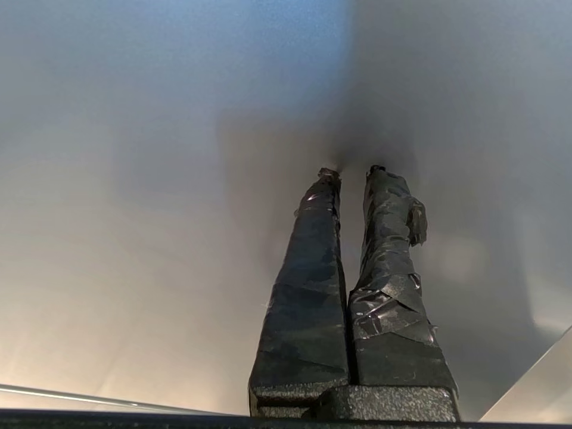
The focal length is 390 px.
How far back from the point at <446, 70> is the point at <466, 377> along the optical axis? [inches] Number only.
4.8
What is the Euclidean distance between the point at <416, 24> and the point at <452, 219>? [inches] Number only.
2.8
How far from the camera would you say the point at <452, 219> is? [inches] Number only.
5.5
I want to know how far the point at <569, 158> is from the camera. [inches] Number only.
4.5
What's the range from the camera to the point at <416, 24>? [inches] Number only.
3.8
